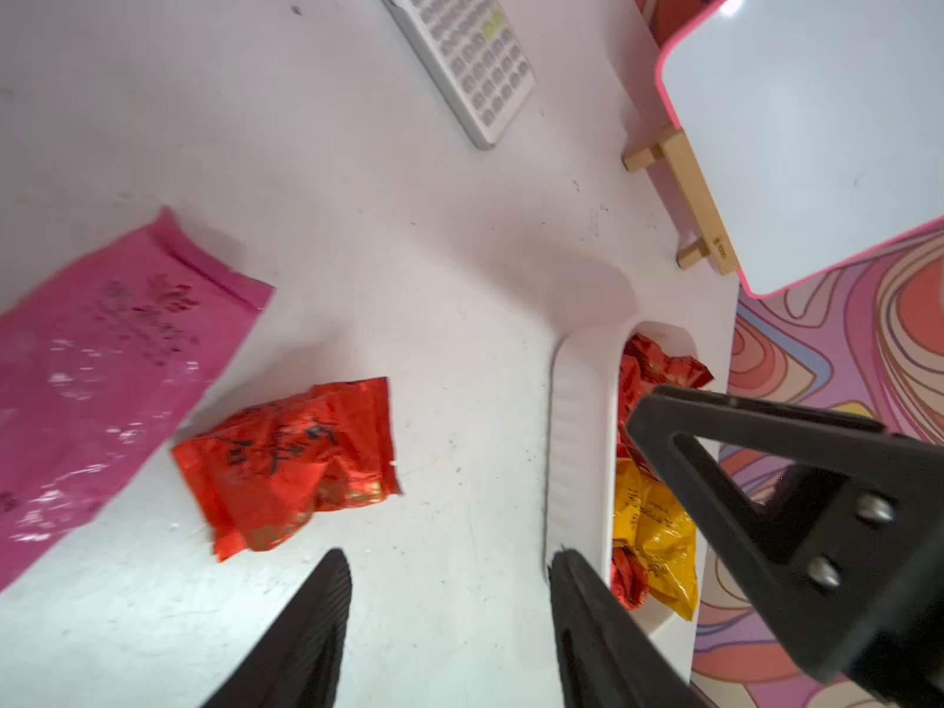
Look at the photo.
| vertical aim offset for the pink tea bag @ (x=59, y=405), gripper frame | up: 1.5 cm |
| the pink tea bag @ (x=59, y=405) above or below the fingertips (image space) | above |
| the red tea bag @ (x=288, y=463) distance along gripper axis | 6.6 cm |
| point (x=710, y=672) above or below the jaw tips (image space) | below |
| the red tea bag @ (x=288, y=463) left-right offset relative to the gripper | left: 6.8 cm |
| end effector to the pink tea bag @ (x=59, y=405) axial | 4.4 cm |
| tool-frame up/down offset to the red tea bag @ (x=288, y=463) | down: 2.8 cm |
